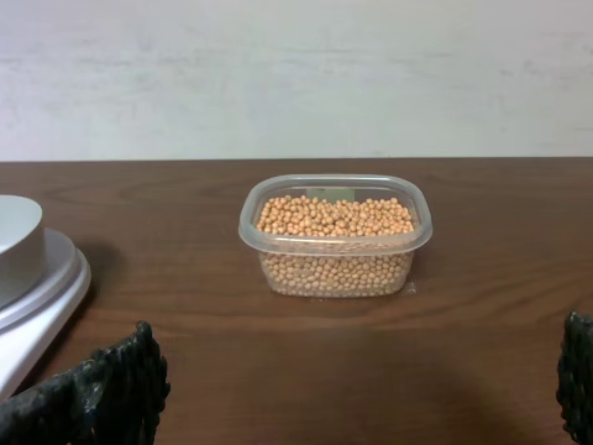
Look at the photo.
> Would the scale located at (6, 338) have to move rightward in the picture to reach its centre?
yes
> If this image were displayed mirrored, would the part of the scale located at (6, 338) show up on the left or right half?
right
